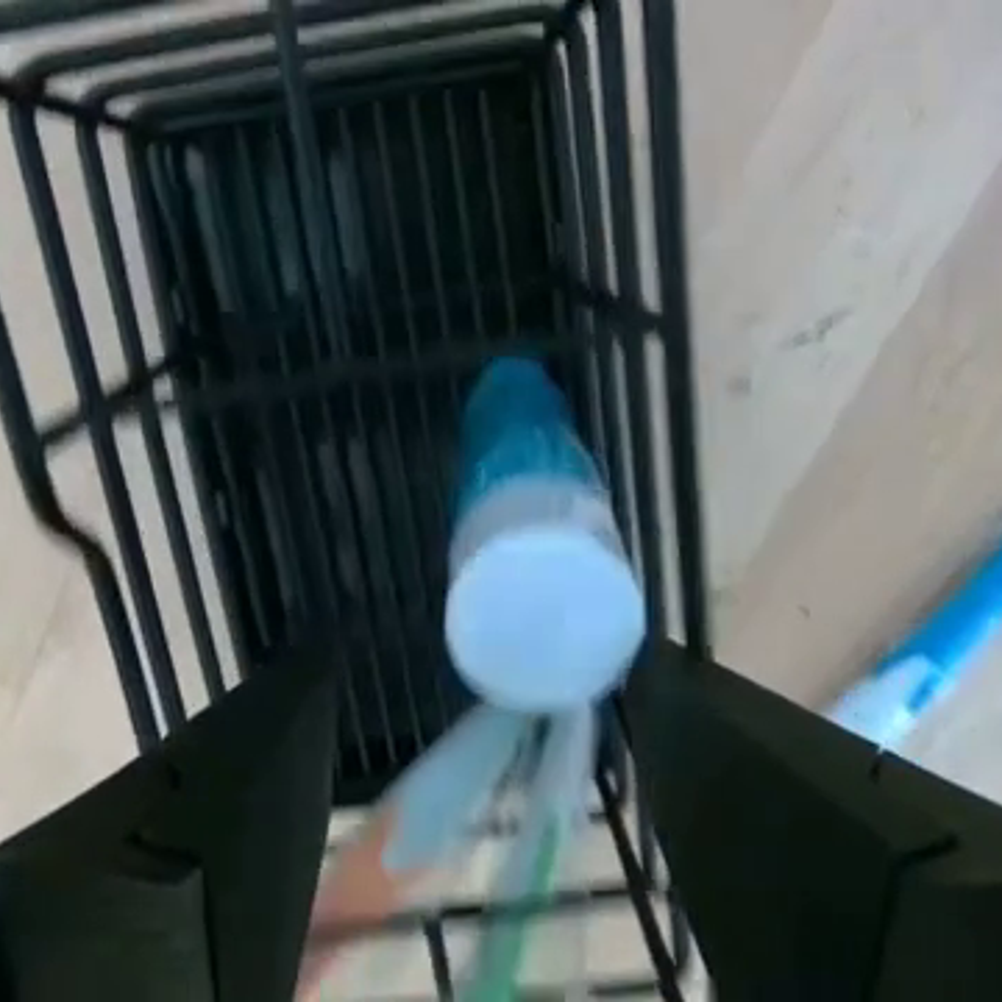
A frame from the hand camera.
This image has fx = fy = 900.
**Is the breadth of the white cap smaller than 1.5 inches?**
yes

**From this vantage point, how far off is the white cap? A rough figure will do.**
Roughly 4 inches.

